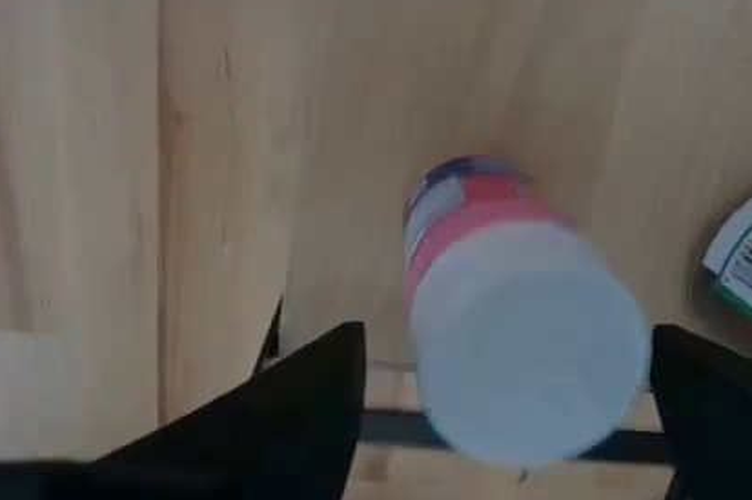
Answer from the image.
Up or down in image to aim the fingers at the white-capped pink bottle:
up
the white-capped pink bottle depth value:
4 in
